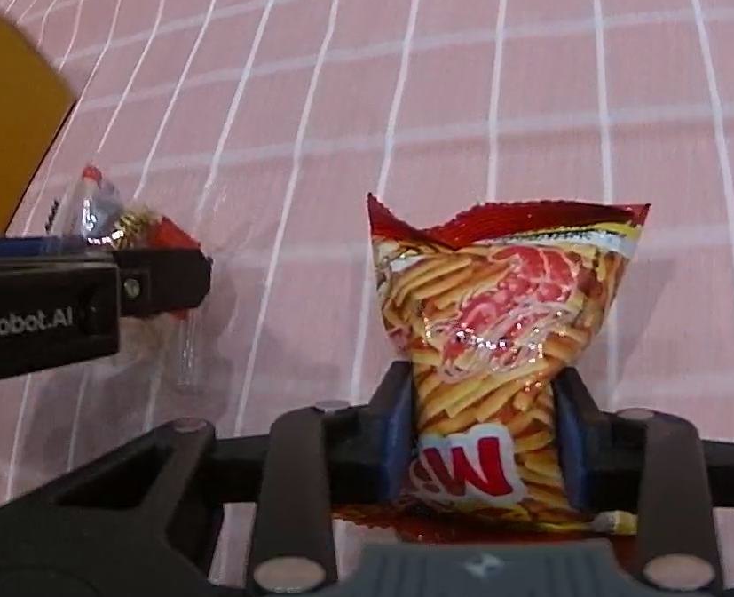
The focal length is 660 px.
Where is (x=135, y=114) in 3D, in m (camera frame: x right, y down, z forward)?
(-0.116, -0.086, 0.304)

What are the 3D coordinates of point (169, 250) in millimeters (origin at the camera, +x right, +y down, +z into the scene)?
(-57, -12, 183)

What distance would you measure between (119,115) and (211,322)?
0.465ft

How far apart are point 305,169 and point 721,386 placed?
0.163m

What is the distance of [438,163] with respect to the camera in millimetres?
224

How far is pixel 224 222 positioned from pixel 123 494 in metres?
0.176

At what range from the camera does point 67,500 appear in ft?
0.251

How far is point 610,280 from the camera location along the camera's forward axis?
128 millimetres

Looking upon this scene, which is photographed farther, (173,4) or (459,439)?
(173,4)

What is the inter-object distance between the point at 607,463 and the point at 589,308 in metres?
0.041

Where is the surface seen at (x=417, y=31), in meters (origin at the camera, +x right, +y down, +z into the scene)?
(0.018, -0.108, 0.253)

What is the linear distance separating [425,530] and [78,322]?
8.4 cm

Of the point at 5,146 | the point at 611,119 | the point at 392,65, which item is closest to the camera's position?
the point at 611,119

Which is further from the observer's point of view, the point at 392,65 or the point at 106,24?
the point at 106,24

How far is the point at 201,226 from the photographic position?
25.4cm

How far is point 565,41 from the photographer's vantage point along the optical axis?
0.225 metres

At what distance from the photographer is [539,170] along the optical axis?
209 millimetres

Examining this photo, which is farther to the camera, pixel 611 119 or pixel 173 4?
pixel 173 4

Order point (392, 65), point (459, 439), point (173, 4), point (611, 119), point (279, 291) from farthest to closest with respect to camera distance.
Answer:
point (173, 4)
point (392, 65)
point (279, 291)
point (611, 119)
point (459, 439)

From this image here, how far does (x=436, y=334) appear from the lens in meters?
0.129

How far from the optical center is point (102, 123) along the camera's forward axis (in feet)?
1.025

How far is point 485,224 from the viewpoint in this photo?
0.141 m

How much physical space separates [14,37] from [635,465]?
1.099ft
